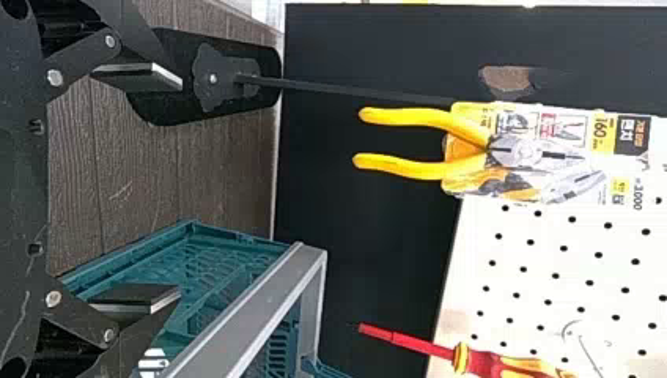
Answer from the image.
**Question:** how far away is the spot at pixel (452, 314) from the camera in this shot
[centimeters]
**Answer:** 45.1 centimeters.

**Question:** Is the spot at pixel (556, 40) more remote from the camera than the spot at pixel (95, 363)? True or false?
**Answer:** True.

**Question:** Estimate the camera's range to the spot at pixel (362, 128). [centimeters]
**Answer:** 49.7 centimeters.

